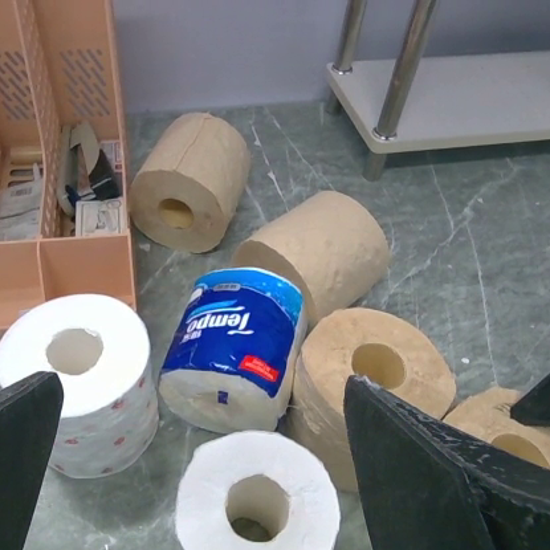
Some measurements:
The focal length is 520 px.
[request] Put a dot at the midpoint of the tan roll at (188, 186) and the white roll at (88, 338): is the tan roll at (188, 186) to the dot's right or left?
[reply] right
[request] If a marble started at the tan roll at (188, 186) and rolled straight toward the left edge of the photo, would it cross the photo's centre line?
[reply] no
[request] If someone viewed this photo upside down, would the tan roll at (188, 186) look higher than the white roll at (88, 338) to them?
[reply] no
